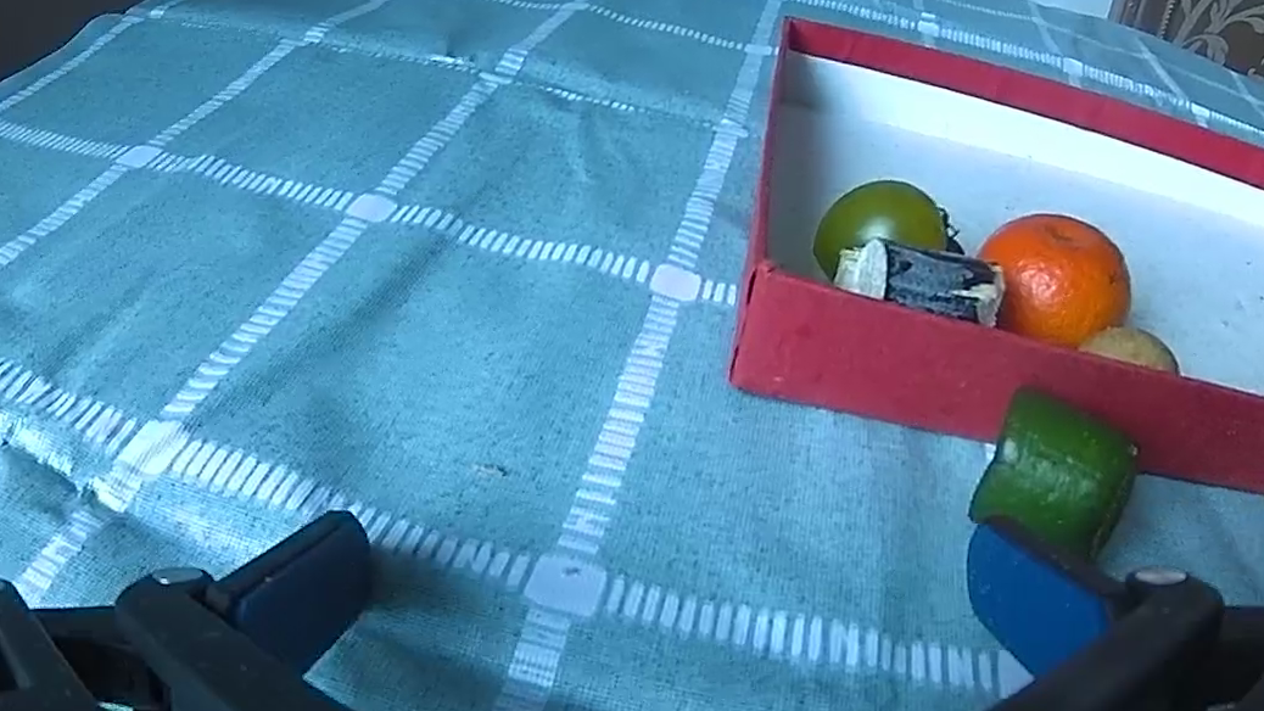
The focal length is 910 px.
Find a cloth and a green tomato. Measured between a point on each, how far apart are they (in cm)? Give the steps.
Cloth: pixel (381, 219), depth ≈ 24.8 cm
Green tomato: pixel (882, 208), depth ≈ 22.8 cm
Difference in the image plane ≈ 13.6 cm
Depth difference = 24.8 − 22.8 = 2.0 cm
Straight-line distance = √(difference in the image plane² + depth difference²) = √(13.6² + 2.0²) = 13.7 cm
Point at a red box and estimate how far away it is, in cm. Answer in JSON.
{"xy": [1260, 269], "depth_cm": 31.0}
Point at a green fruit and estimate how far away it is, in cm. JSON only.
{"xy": [1058, 477], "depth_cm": 16.7}
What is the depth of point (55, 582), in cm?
13.1
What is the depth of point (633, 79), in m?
0.352
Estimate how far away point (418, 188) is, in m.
0.265
